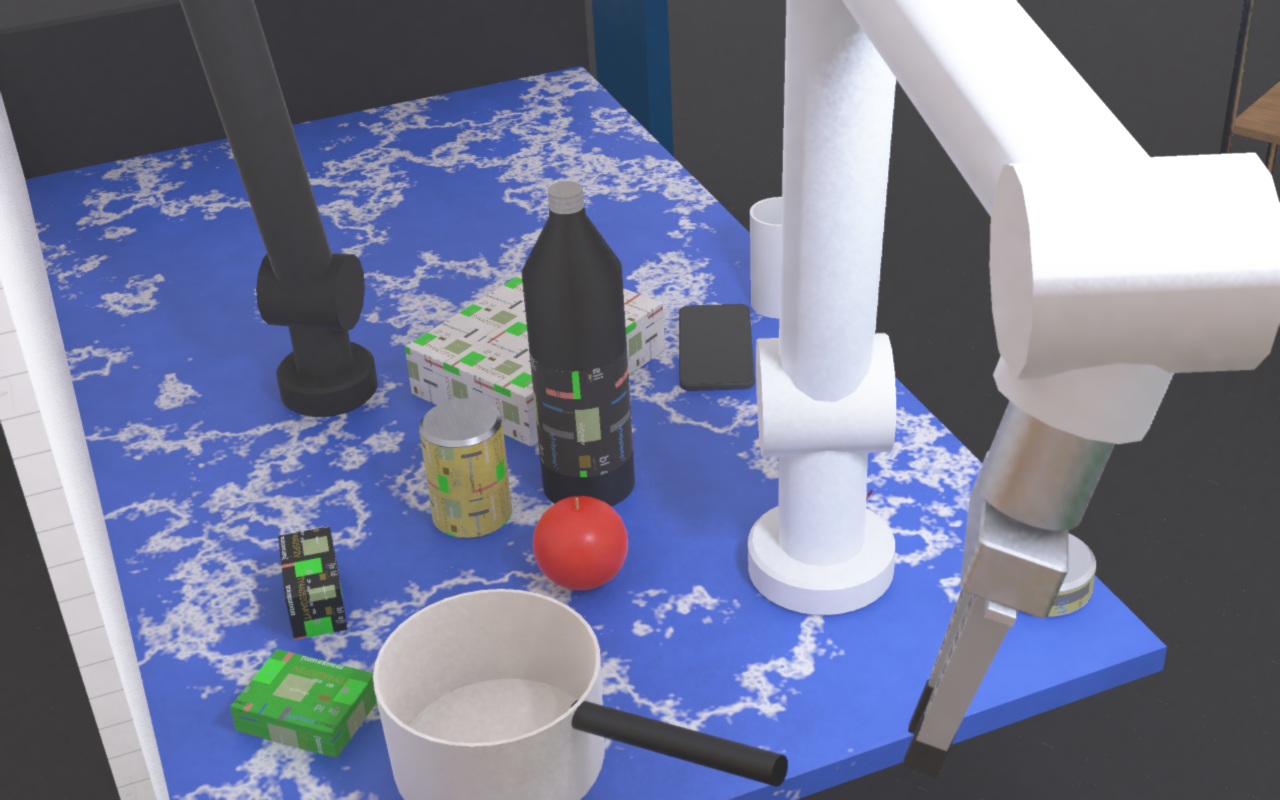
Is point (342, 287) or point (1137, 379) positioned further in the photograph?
point (342, 287)

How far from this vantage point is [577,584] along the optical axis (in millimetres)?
1435

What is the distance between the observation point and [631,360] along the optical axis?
5.706ft

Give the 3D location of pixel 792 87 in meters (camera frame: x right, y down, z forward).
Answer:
(0.102, -0.209, 1.124)

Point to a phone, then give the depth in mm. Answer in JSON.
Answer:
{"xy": [715, 347], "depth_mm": 1768}

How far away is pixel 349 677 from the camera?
1346mm

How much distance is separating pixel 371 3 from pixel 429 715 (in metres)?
1.228

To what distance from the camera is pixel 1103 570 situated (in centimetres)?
240.4

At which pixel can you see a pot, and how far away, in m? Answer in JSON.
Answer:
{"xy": [512, 691], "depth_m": 1.359}

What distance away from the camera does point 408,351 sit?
1.703m

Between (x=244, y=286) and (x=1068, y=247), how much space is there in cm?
139.4

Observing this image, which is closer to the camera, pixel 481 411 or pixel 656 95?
pixel 481 411

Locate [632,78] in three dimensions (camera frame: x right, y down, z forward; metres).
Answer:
(-0.014, -0.581, 3.034)

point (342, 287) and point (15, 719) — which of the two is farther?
point (15, 719)

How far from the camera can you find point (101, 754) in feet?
7.202

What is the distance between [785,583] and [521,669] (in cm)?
23.3

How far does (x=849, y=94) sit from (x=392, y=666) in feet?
1.819

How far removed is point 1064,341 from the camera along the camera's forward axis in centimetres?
71.5

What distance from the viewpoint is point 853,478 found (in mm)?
1381
